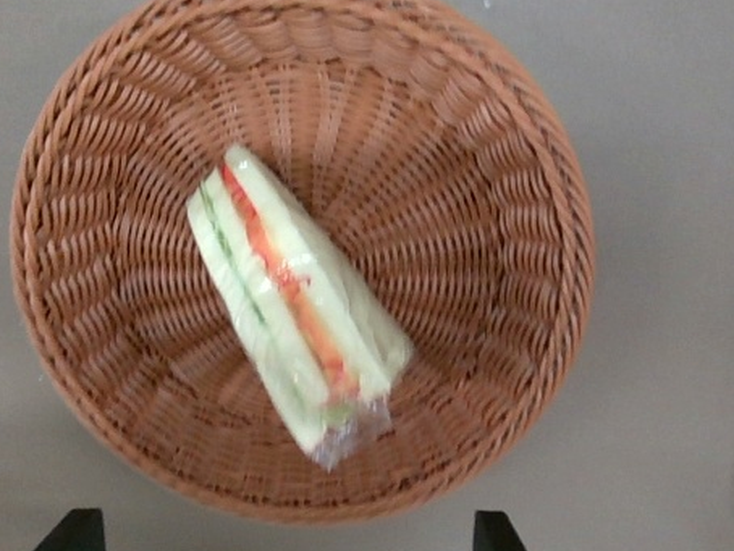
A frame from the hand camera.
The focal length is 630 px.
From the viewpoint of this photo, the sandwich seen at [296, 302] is 27 cm away.
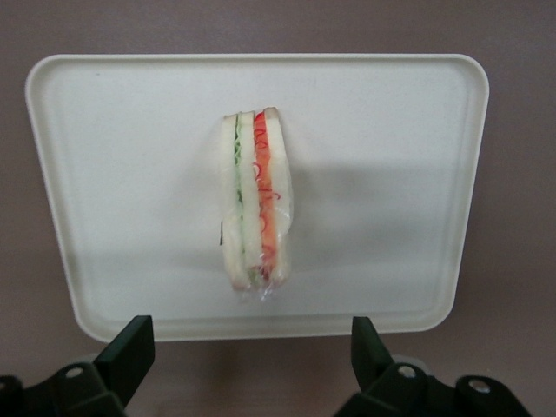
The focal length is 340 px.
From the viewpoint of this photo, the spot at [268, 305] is 34 cm away.
